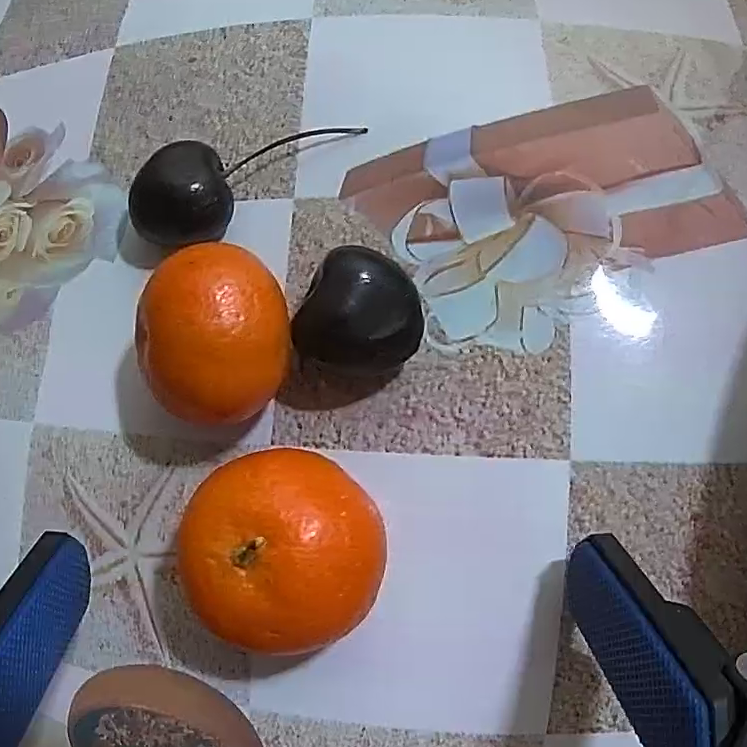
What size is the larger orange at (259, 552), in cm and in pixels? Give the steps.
True span ≈ 3.8 cm
Edges: (178, 556), (385, 546)
Span in pixels = √((385 − 178)² + (556 − 546)²) = 207 px
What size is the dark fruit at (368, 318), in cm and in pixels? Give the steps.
True span ≈ 2.5 cm
Edges: (308, 289), (420, 344)
Span in pixels = √((420 − 308)² + (344 − 289)²) = 125 px
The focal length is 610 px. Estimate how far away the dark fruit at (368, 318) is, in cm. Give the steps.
Distance = focal length × true span ÷ span in pixels = 610 × 2.5 ÷ 125 = 12.2 cm
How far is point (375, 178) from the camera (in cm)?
14.8
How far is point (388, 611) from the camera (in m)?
0.125
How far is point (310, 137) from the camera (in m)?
0.154
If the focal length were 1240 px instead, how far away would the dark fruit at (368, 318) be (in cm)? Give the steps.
Distance = focal length × true span ÷ span in pixels = 1240 × 2.5 ÷ 125 = 24.8 cm
